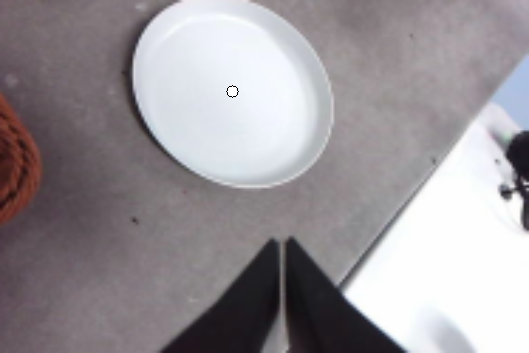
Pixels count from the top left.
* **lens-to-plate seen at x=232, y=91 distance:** 0.388 m
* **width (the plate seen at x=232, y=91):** 0.189 m
